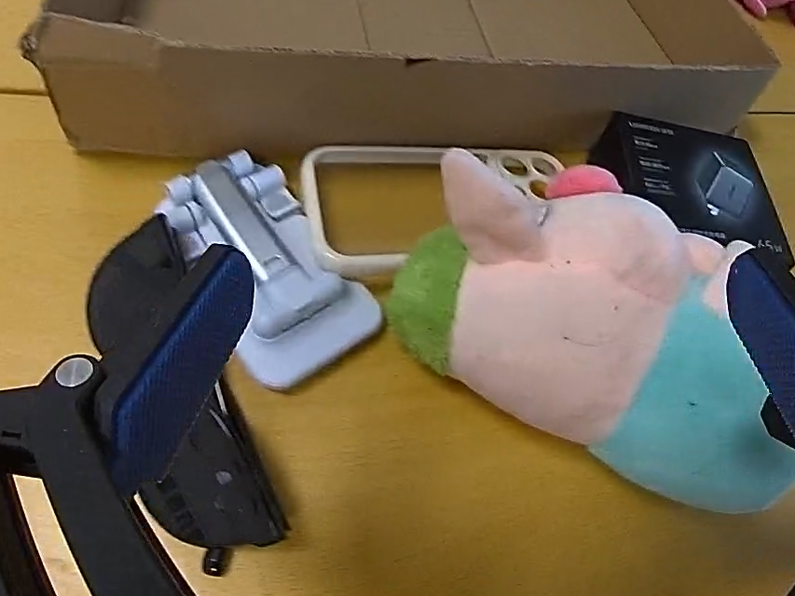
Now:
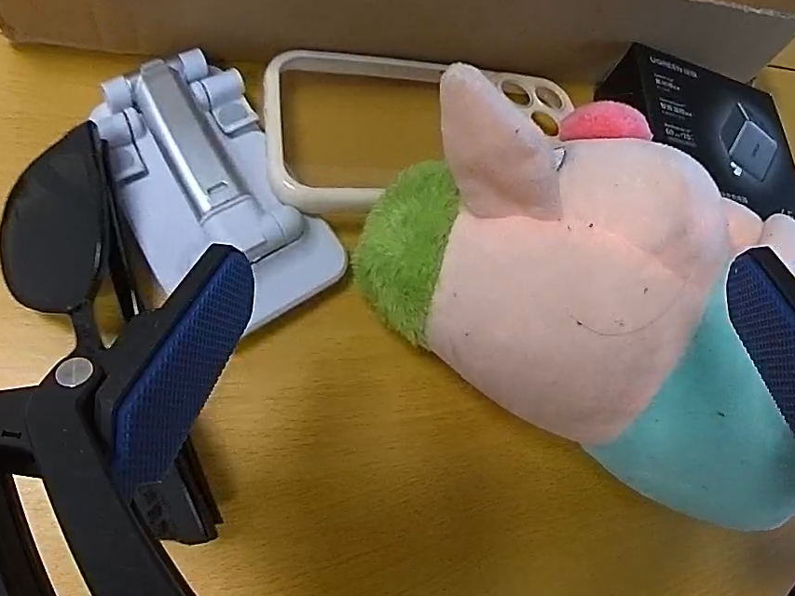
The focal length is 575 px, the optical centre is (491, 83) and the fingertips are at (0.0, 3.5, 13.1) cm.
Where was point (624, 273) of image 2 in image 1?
[598, 295]
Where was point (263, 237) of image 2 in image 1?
[311, 298]
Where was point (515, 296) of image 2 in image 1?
[515, 323]
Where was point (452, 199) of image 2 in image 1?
[460, 252]
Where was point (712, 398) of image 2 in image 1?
[683, 390]
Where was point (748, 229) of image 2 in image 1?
[711, 255]
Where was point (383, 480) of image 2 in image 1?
[424, 491]
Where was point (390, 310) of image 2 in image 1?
[419, 346]
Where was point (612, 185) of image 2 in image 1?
[585, 229]
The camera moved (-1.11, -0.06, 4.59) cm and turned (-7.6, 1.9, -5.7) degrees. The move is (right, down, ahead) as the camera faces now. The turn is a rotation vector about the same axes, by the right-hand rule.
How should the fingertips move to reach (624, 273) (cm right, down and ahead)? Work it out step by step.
Same point in image 1: (598, 295)
Lens distortion: small
With the camera's turn undone = (598, 295) rotated by (7.6, -1.9, 5.7) degrees = (558, 219)
Parallax in x = 558 - 624 = -66 px
Pixels from centre = 558 - 491 = 67 px
Depth = (focal length * move right - pixels from centre * move ahead) / parallax = (575 * (-1.11) - 67 * 4.59) / (-66) = (-638.25 - 307.53) / (-66) = -945.78 / (-66) = 14.3 cm
Right of the camera ≈ 3.5 cm
Down from the camera ≈ 5.0 cm
Offset = (right, down, depth) - fingertips = (3.5, 5.0, 14.3) - (0.0, 3.5, 13.1) = (3.5, 1.5, 1.2) cm
If I closed now, would that point be between the fingertips? maybe
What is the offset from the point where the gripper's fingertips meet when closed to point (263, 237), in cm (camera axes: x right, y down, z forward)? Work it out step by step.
Same point in image 1: (311, 298)
Lens distortion: too large to triangulate
Estimated depth ≈ 17.0 cm
Right of the camera ≈ -7.3 cm
Down from the camera ≈ 5.0 cm
Offset = (right, down, depth) - fingertips = (-7.3, 5.0, 17.0) - (0.0, 3.5, 13.1) = (-7.3, 1.5, 3.9) cm
If I closed now, would that point be between the fingertips? no
